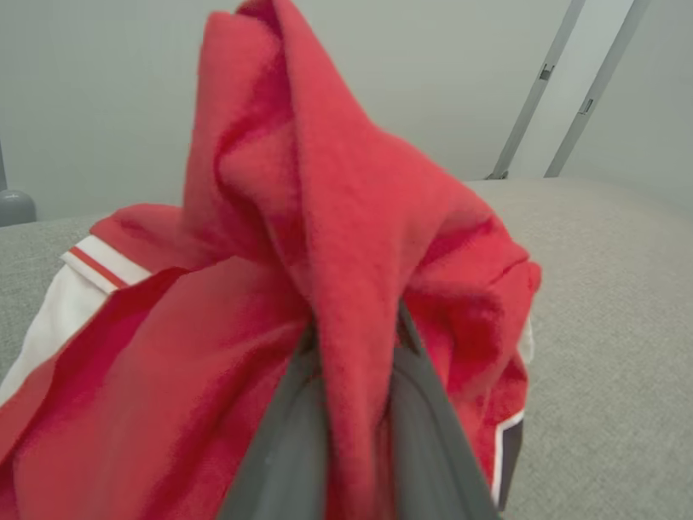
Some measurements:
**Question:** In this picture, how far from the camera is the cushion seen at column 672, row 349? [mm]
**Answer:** 261 millimeters.

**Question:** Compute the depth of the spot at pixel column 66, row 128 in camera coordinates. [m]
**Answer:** 0.463 meters.

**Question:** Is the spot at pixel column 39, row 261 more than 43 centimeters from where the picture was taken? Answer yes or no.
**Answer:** No.

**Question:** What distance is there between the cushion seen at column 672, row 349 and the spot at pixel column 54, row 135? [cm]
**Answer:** 60.1 centimeters.

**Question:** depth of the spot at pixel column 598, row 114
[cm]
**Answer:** 98.5 centimeters.

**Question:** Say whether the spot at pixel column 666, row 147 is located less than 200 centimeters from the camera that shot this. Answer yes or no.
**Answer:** Yes.

